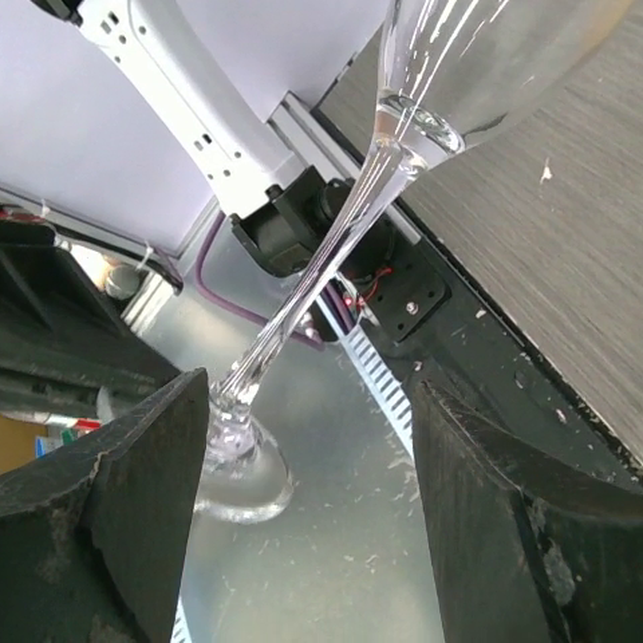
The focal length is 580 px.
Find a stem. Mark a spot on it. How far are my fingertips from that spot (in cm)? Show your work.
Where the fingertips would meet: at (304, 389), depth ≈ 14.9 cm
Stem: at (394, 166), depth ≈ 15.7 cm
Ahead = object depth - fingertip depth = 15.7 - 14.9 = 0.8 cm
Right of the fingertips ≈ 2.4 cm
Down from the fingertips ≈ -5.9 cm
Total distance = √(ahead² + right² + down²) = √(0.8² + 2.4² + (-5.9)²) = 6.4 cm
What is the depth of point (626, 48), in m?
0.451
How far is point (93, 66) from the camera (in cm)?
64.4
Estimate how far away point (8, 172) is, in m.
0.683
